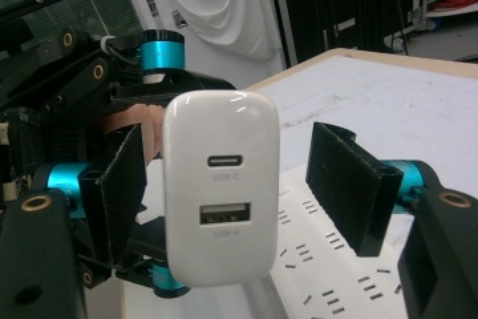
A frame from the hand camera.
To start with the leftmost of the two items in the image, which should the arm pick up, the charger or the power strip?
The charger.
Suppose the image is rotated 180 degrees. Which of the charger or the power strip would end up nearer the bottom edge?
The charger.
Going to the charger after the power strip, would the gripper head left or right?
Left.
